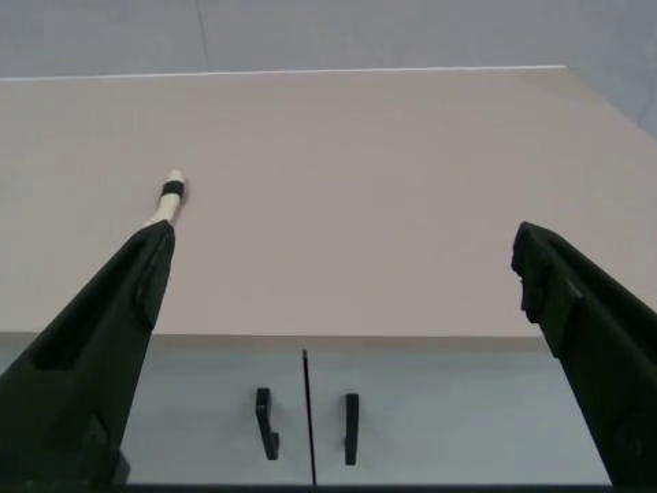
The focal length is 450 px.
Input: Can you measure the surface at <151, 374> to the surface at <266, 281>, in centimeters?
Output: 13.9 centimeters
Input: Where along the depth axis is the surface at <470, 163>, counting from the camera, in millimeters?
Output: 547 millimeters
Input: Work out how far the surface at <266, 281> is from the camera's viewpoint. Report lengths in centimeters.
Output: 40.9 centimeters
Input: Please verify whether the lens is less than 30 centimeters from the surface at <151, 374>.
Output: No
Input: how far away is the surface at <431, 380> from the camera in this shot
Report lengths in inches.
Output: 15.3 inches
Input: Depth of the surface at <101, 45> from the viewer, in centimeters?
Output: 77.2 centimeters
